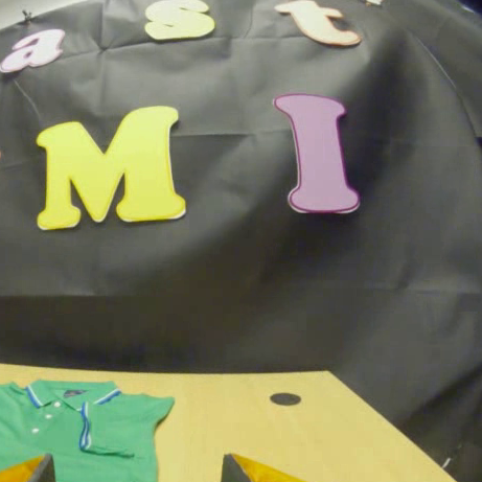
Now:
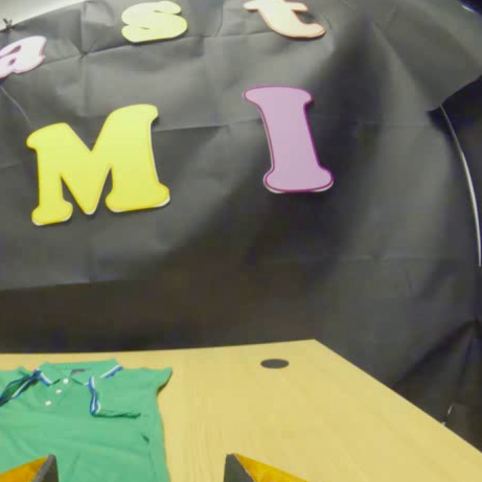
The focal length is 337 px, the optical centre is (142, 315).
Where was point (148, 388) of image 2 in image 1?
[146, 421]
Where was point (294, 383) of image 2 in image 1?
[300, 417]
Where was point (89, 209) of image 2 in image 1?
[98, 216]
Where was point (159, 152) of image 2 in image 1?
[177, 159]
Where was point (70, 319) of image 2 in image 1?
[69, 333]
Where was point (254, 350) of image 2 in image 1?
[262, 380]
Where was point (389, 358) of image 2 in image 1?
[401, 395]
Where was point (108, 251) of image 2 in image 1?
[115, 263]
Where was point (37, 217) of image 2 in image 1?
[42, 221]
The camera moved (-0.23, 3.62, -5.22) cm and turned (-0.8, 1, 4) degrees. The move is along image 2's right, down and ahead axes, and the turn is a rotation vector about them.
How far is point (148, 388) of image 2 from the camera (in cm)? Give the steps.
Same point in image 1: (146, 421)
Lens distortion: too large to triangulate
Depth ≈ 52.0 cm
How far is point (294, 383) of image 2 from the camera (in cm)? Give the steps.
Same point in image 1: (300, 417)
Lens distortion: too large to triangulate
Depth ≈ 48.7 cm
